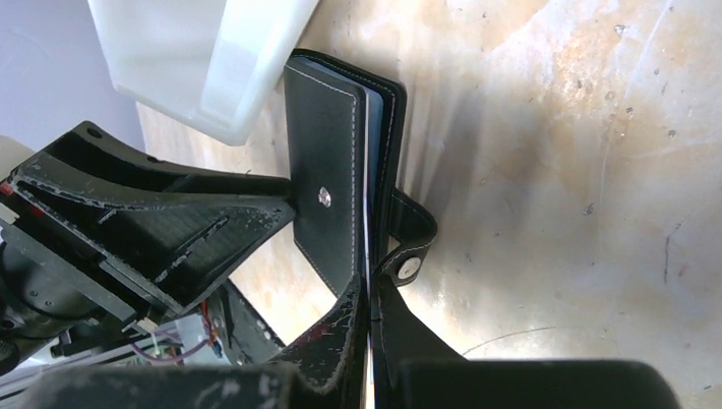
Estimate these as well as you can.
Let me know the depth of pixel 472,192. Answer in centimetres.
approx. 14.7 cm
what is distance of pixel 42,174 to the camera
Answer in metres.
approx. 0.198 m
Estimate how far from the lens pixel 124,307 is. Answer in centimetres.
approx. 22.4 cm
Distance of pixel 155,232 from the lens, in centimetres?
approx. 22.5 cm
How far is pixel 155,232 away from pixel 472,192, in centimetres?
approx. 16.2 cm
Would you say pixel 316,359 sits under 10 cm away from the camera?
yes
